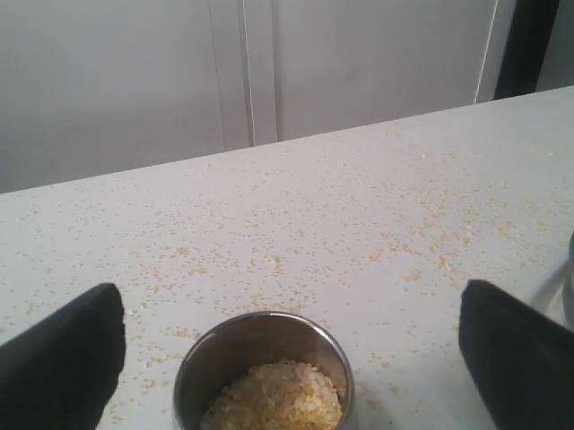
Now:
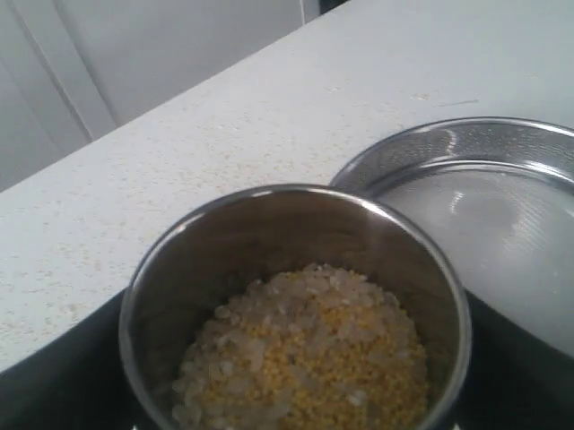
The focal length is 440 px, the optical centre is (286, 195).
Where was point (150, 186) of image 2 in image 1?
[351, 171]
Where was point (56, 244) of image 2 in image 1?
[259, 191]
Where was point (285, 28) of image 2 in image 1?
[455, 101]
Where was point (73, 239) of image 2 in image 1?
[276, 192]
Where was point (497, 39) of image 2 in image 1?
out of view
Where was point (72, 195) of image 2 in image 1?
[277, 159]
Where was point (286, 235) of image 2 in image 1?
moved
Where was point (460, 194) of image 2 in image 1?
out of view
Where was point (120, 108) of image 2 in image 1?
[286, 127]
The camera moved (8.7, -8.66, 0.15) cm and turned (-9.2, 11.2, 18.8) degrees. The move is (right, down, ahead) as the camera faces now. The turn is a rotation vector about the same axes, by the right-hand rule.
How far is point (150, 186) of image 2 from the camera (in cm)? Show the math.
Match in image 1: (351, 171)
Lens distortion: small
Without the rotation = (351, 171) rotated by (9.2, -11.2, -18.8) degrees = (243, 94)
Parallax in x = 243 − 150 = 93 px
Pixels from centre = 243 − 286 = -43 px
Depth = (focal length × move right − pixels from centre × move ahead) ÷ parallax = (440 × 8.7 − (-43) × 0.15) ÷ 93 = (3828 − (-6.45)) ÷ 93 = 3834.45 ÷ 93 = 41.2 cm
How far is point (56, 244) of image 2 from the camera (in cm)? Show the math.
Match in image 1: (259, 191)
Lens distortion: small
Without the rotation = (259, 191) rotated by (9.2, -11.2, -18.8) degrees = (159, 143)
Parallax in x = 159 − 56 = 103 px
Pixels from centre = 159 − 286 = -127 px
Depth = (focal length × move right − pixels from centre × move ahead) ÷ parallax = (440 × 8.7 − (-127) × 0.15) ÷ 103 = (3828 − (-19.05)) ÷ 103 = 3847.05 ÷ 103 = 37.4 cm
